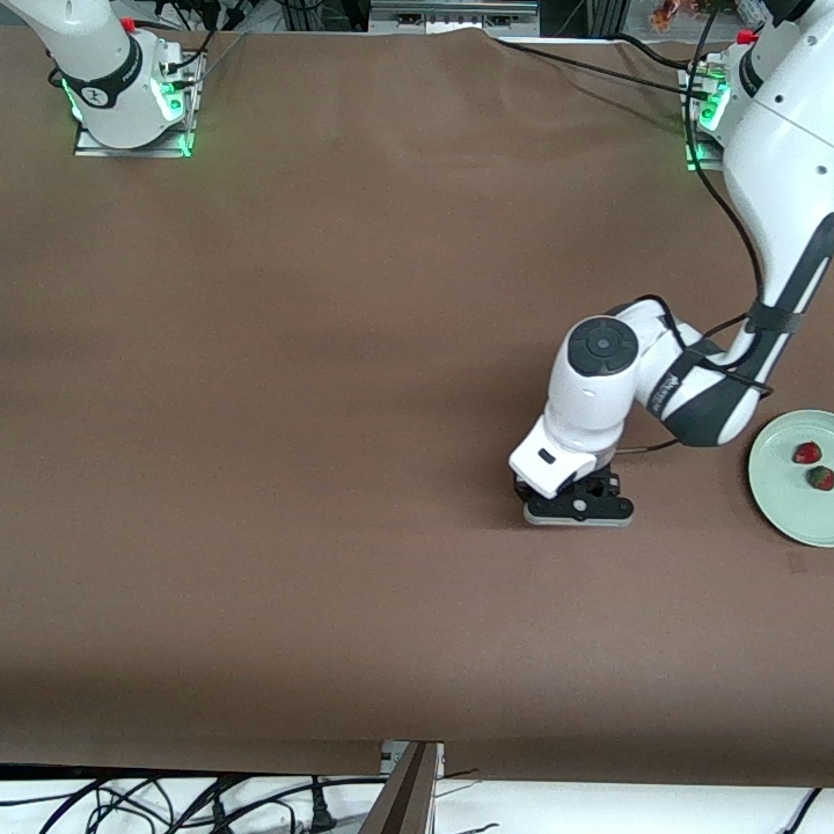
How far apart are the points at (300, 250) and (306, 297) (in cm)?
8.3
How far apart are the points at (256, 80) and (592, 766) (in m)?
1.194
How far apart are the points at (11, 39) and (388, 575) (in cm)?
115.4
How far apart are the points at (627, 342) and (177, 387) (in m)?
0.692
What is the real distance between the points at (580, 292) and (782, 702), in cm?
63.8
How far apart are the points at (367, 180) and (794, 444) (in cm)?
77.1
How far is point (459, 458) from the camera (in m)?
1.091
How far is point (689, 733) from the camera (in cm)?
97.3
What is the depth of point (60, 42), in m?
1.059
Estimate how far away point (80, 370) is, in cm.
113.2
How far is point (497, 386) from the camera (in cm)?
112.6
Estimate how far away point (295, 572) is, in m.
1.036
